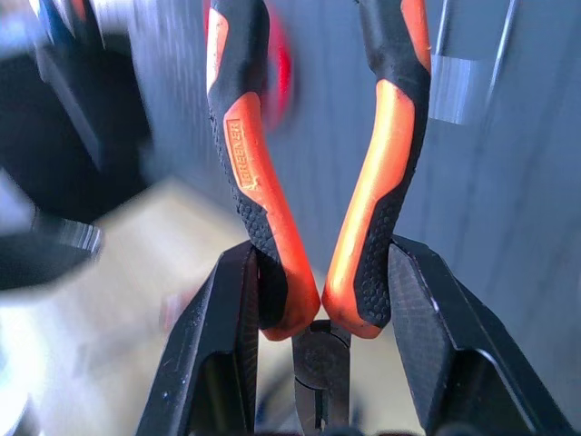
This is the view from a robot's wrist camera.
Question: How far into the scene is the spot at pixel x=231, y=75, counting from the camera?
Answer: It's roughly 81 millimeters from the lens.

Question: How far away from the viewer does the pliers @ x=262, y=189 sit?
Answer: Somewhere near 84 millimeters.

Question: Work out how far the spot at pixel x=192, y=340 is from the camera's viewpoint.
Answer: 64 millimeters from the camera.

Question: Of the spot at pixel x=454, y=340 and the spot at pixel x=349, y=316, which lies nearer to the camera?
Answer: Closer: the spot at pixel x=454, y=340

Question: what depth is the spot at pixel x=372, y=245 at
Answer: It's roughly 84 millimeters from the lens.

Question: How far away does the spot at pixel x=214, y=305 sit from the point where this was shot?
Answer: 68 millimeters from the camera.

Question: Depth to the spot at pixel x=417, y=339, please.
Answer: The depth is 73 millimeters.

